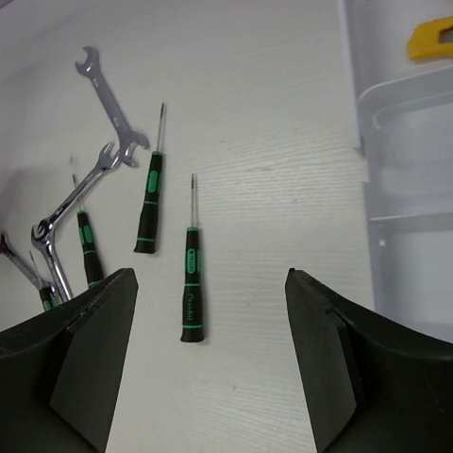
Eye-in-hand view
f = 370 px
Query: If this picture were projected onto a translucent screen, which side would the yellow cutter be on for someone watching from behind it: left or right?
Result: left
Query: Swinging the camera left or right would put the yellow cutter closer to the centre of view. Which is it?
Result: right
